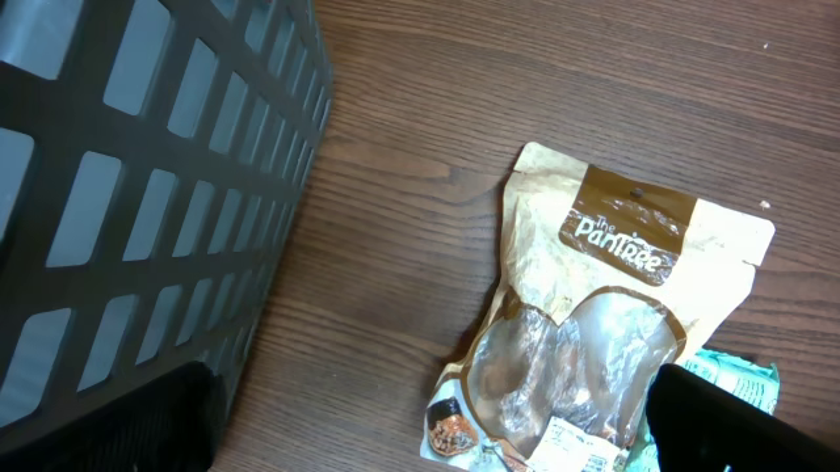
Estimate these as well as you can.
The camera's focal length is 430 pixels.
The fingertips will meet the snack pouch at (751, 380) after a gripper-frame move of 206 millimetres to the right, 124 millimetres down and 126 millimetres forward.
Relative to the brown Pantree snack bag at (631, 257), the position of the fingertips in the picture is lower.
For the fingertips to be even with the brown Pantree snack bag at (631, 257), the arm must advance 159 millimetres.
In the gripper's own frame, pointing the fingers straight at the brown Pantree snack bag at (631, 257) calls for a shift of 130 millimetres to the right and 54 millimetres down.
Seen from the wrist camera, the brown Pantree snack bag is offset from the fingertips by 130 millimetres to the right.
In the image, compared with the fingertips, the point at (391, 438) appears lower.
